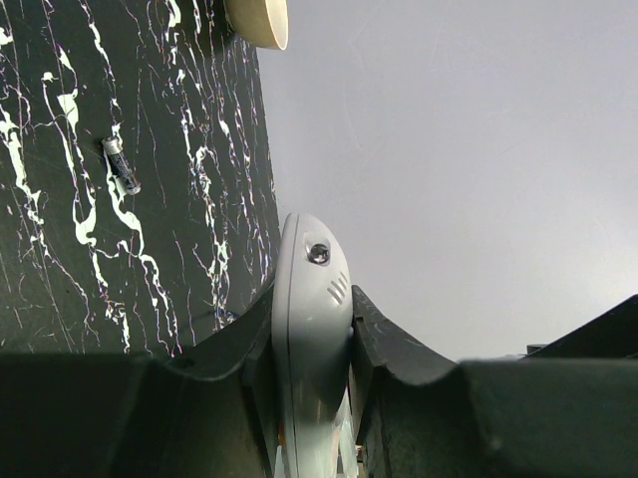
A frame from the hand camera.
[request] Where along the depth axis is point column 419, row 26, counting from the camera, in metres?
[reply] About 0.627 m.
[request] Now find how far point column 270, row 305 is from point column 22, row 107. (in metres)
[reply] About 0.195 m.
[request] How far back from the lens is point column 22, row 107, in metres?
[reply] About 0.208 m.
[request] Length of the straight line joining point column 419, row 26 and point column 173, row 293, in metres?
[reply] About 0.567 m.
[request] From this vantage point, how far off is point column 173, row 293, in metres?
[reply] About 0.347 m.
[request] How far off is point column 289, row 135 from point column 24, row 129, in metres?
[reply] About 0.527 m.
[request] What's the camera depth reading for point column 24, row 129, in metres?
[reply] About 0.208 m.
